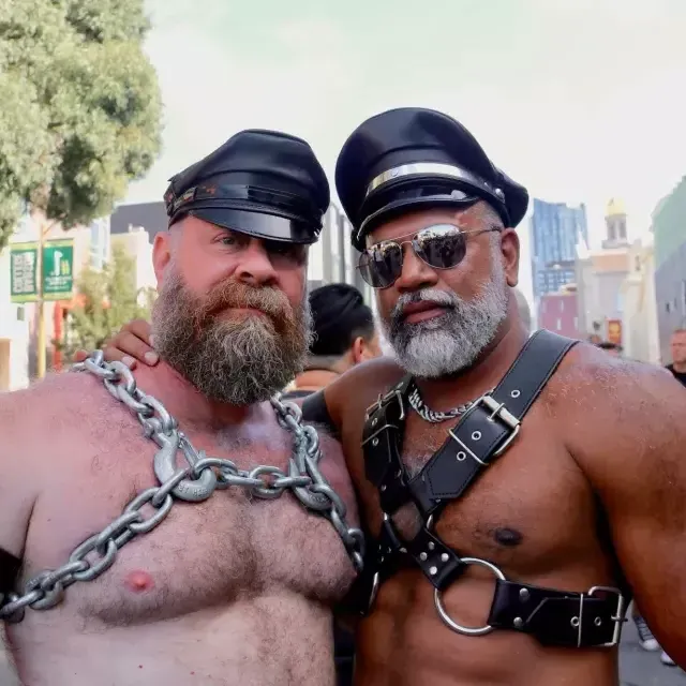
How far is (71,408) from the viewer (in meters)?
1.86

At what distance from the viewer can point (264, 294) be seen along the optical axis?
82.8 inches

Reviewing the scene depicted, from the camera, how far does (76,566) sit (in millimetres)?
1631

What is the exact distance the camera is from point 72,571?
1.64 meters

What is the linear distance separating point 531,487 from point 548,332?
49 centimetres

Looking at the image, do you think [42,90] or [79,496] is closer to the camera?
[79,496]

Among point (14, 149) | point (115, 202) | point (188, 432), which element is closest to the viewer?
point (188, 432)

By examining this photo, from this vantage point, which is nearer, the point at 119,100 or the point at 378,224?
the point at 378,224

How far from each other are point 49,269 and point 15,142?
650 cm

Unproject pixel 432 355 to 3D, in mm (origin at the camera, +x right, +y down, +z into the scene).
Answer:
(271, 37, 2166)

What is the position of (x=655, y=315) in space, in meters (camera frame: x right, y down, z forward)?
(15.12, -1.32, 34.69)

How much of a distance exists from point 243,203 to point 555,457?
1140 millimetres

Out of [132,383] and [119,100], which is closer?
[132,383]

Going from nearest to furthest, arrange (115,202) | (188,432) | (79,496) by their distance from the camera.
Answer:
1. (79,496)
2. (188,432)
3. (115,202)

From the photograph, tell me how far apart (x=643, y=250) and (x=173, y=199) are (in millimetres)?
40861

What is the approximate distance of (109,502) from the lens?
1.74 meters

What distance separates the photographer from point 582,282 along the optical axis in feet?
203

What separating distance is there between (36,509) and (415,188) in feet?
4.54

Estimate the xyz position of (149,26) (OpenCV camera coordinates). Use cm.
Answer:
(-294, -481, 1088)

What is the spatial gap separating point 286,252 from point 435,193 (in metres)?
0.49

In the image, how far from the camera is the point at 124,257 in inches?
840

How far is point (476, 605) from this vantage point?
194cm

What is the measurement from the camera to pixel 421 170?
2195 millimetres
